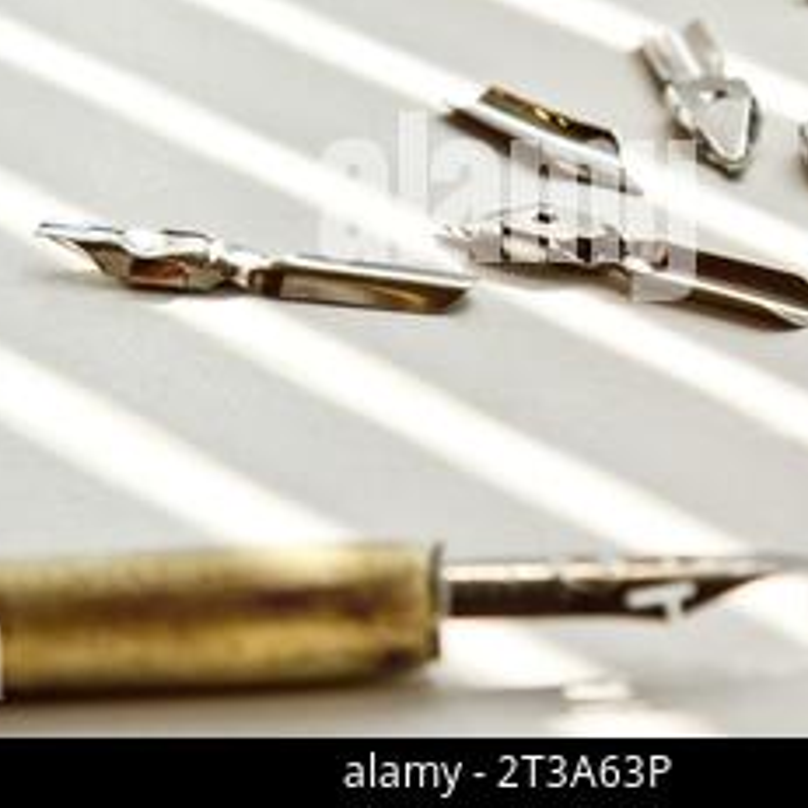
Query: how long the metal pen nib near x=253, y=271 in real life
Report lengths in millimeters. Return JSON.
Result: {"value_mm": 37}
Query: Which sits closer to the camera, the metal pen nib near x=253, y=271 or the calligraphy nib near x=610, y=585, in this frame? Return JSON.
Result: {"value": "calligraphy nib"}
